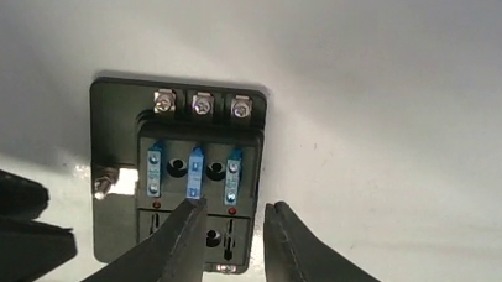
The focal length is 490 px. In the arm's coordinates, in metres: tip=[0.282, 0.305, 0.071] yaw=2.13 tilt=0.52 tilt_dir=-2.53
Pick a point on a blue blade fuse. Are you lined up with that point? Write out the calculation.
Blue blade fuse: pixel (197, 157)
Spot straight below the gripper: (232, 158)
Gap right in the image ≈ -0.013 m
Gap up in the image ≈ 0.001 m
Image right, in the arm's axes = (cos(yaw), sin(yaw)) = (cos(2.13), sin(2.13)) = (-0.531, 0.848)
Image up, in the arm's axes = (-sin(yaw), cos(yaw)) = (-0.848, -0.531)
Move = gap right × image right + gap up × image up = -0.013 × (-0.531, 0.848) + 0.001 × (-0.848, -0.531) = (0.006, -0.012) m
Target = tip + move = (0.282, 0.305) + (0.006, -0.012) = (0.288, 0.293) m
Distance to move = √(0.006² + (-0.012)²) = 0.013 m
Lined up (within 0.02 m)? 0.013 < 0.02, so yes
